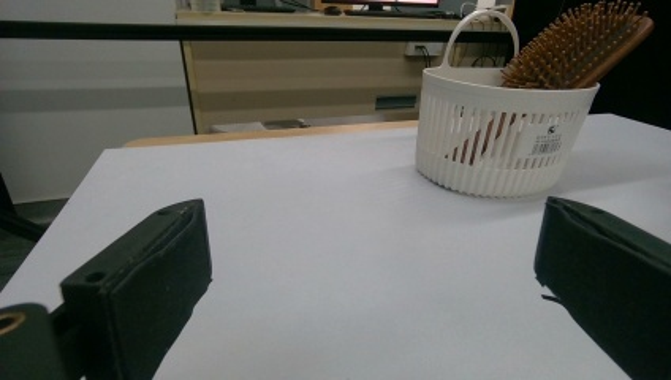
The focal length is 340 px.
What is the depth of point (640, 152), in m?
0.445
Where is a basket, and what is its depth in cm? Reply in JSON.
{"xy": [497, 132], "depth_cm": 28.9}
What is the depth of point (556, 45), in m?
0.333
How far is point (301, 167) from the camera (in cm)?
37.4
